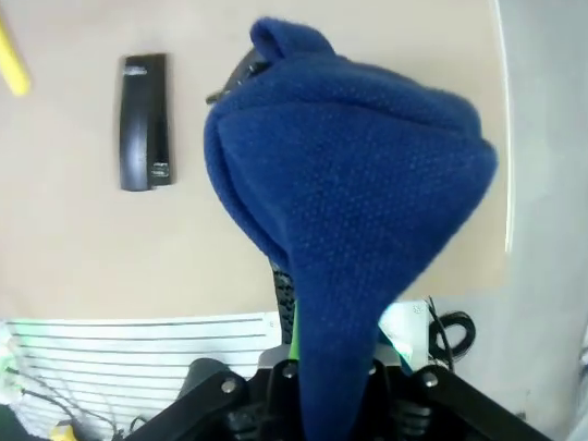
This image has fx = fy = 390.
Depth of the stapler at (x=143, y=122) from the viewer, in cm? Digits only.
29.5
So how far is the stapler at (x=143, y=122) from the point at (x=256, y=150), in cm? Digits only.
25.5
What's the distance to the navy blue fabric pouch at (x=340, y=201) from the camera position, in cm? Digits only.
7.2
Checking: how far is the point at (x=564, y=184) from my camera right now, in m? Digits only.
1.063
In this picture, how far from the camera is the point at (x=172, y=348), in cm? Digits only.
60.8
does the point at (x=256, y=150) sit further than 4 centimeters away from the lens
Yes.
